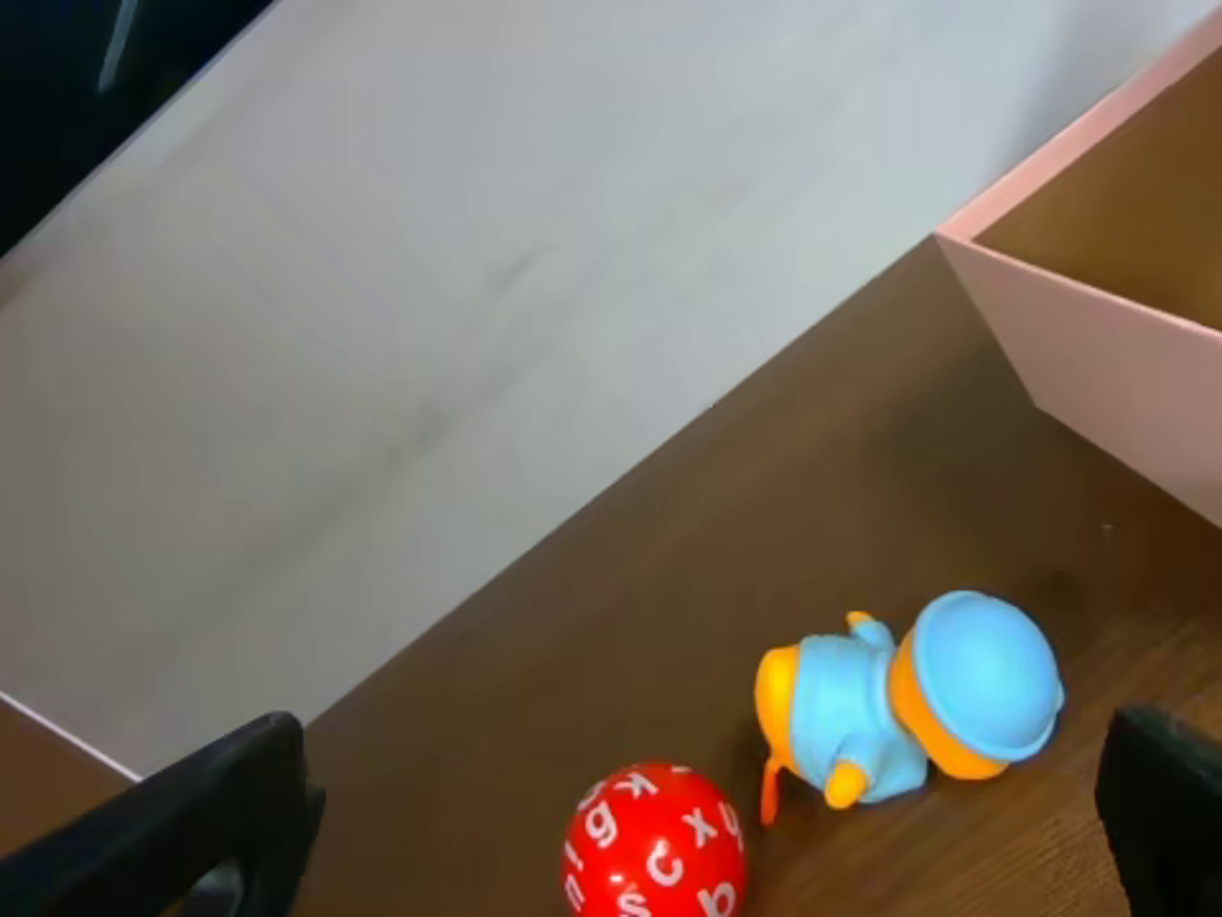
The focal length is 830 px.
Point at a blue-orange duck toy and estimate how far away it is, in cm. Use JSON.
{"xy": [874, 704], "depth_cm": 27.7}
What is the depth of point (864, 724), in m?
0.275
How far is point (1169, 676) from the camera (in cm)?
25.6
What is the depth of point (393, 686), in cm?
64.0
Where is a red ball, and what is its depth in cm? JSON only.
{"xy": [653, 836], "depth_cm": 26.5}
